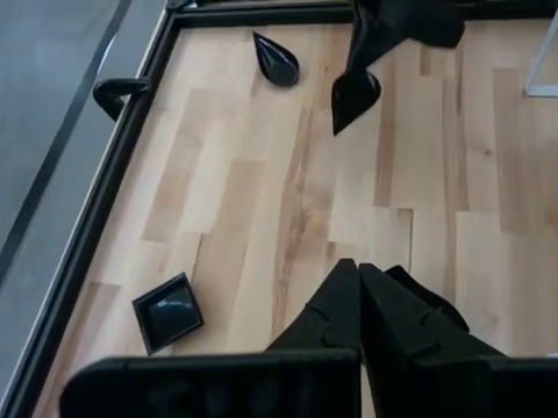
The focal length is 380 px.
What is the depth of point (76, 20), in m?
2.002
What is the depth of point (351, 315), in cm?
7.2
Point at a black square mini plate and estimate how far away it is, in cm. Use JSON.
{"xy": [167, 311], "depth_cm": 38.4}
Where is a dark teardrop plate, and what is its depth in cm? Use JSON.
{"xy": [276, 59], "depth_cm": 49.5}
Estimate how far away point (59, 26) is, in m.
1.998
